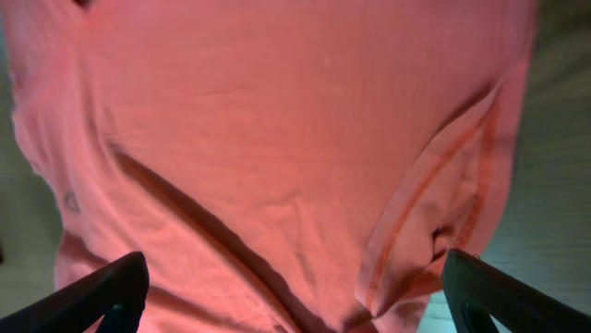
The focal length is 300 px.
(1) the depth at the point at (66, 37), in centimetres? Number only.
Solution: 39.1
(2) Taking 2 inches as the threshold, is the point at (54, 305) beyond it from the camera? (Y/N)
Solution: Y
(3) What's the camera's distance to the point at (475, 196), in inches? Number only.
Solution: 8.3
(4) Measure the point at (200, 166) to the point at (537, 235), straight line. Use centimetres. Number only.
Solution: 29.8
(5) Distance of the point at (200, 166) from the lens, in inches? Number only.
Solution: 12.9
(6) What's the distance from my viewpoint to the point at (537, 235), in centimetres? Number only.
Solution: 19.8
